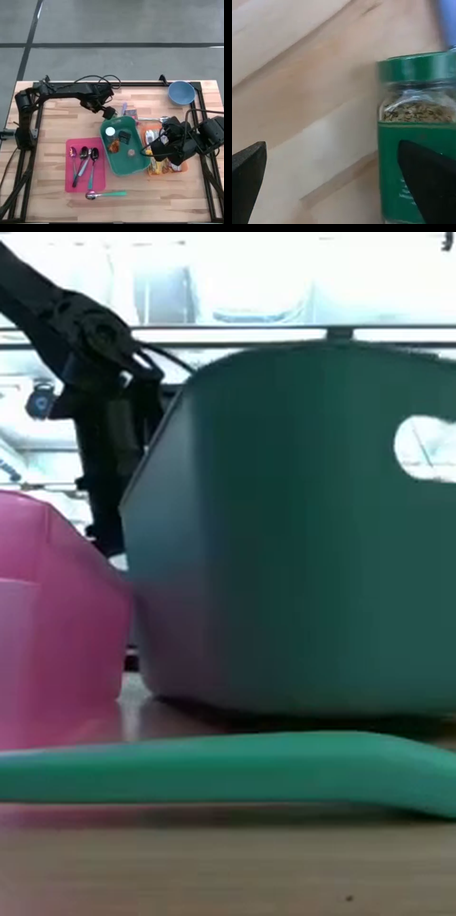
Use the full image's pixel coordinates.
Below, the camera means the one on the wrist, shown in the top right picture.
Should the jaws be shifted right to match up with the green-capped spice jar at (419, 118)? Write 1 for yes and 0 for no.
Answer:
1
